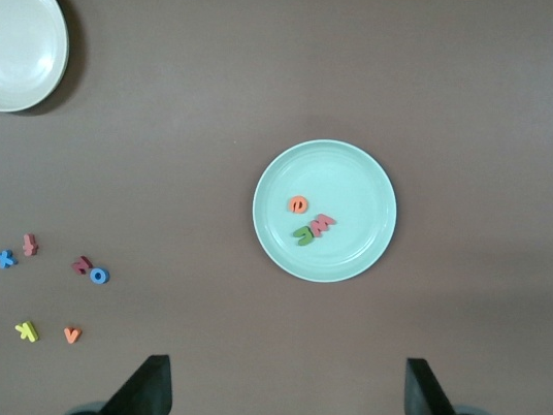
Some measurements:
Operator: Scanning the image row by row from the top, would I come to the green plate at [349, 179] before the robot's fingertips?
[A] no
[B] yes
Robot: [B] yes
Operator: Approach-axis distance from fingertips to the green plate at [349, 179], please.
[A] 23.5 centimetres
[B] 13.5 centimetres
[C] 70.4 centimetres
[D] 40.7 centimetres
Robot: [D] 40.7 centimetres
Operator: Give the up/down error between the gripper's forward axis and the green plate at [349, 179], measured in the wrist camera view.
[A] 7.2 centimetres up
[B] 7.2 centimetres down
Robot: [A] 7.2 centimetres up
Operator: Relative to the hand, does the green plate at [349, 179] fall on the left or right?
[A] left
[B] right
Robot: [B] right
